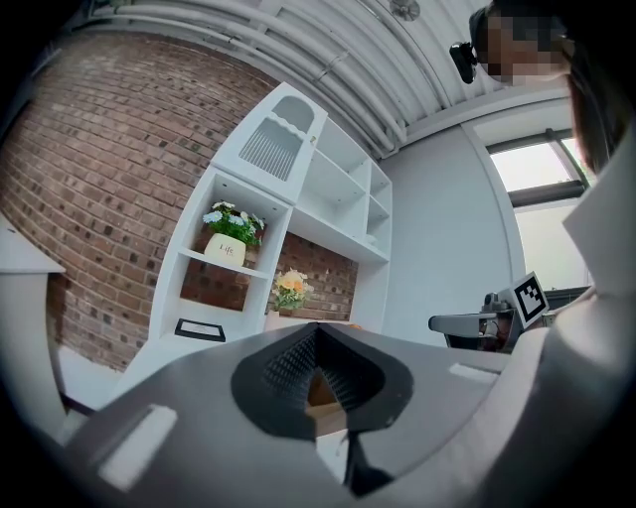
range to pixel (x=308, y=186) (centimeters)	85
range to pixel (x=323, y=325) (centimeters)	10
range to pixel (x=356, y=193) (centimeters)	84
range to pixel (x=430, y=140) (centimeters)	121
